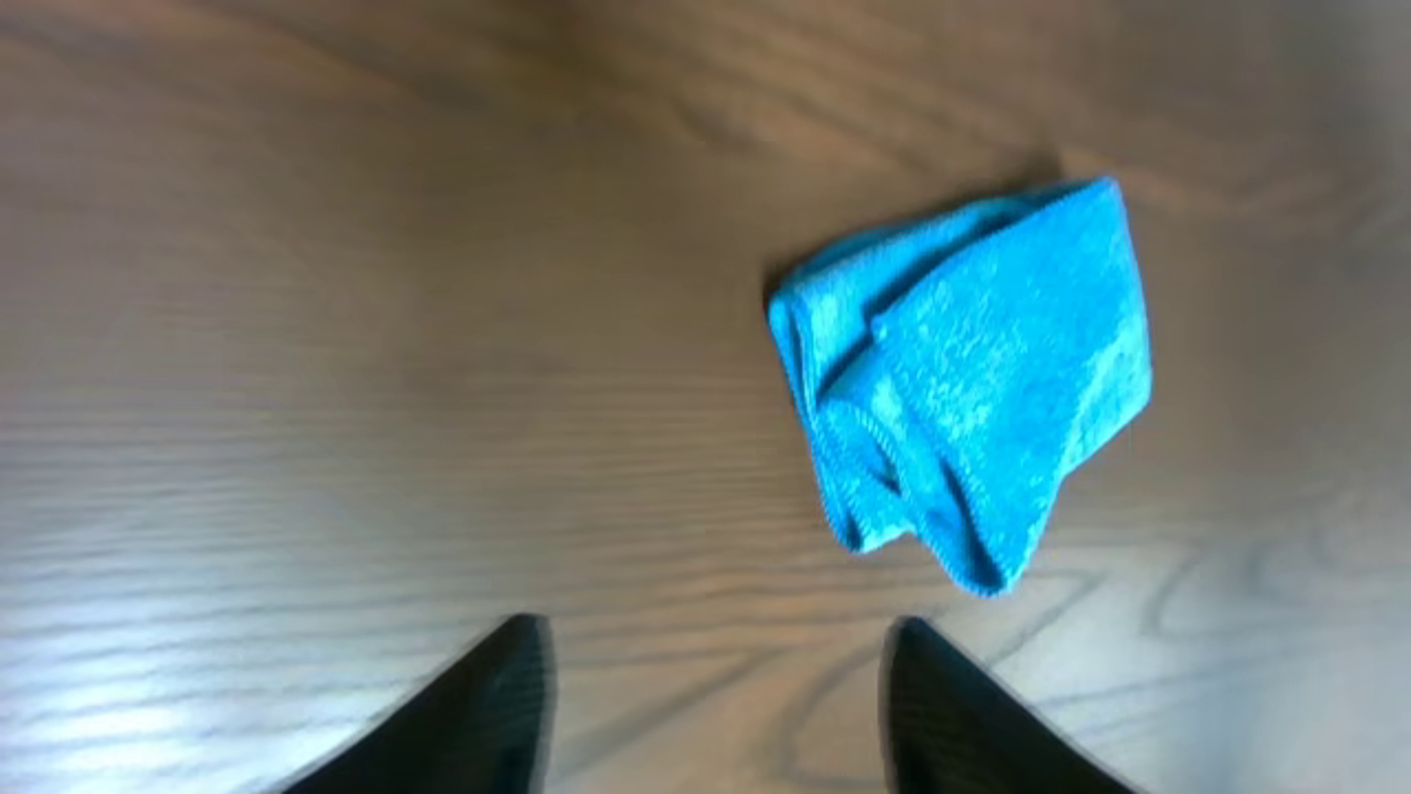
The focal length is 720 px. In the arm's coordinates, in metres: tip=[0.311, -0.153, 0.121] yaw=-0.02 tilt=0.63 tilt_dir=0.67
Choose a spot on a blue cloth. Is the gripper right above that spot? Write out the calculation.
Blue cloth: at (957, 327)
Spot straight below the gripper: (489, 483)
Error right in the image ≈ 0.148 m
Error up in the image ≈ 0.048 m
Image right, in the arm's axes = (cos(yaw), sin(yaw)) = (cos(-0.02), sin(-0.02)) = (1.000, -0.020)
Image up, in the arm's axes = (-sin(yaw), cos(yaw)) = (0.020, 1.000)
Move = error right × image right + error up × image up = 0.148 × (1.000, -0.020) + 0.048 × (0.020, 1.000) = (0.149, 0.045) m
New position = tip + move = (0.311, -0.153) + (0.149, 0.045) = (0.460, -0.108) m
Length of the move = √(0.149² + 0.045²) = 0.156 m
Lined up (within 0.02 m)? 0.156 ≥ 0.02, so no
